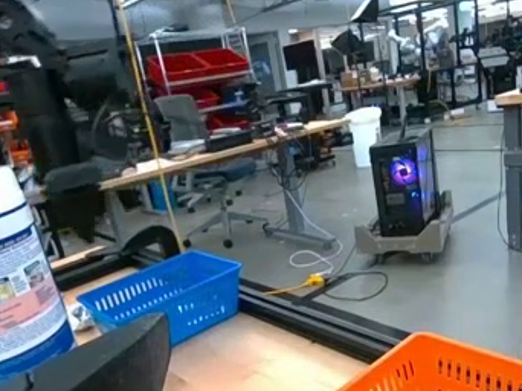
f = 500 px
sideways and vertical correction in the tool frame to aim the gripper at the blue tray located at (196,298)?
left: 11.9 centimeters, down: 17.8 centimeters
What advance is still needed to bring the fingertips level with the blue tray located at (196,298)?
36.8 centimeters
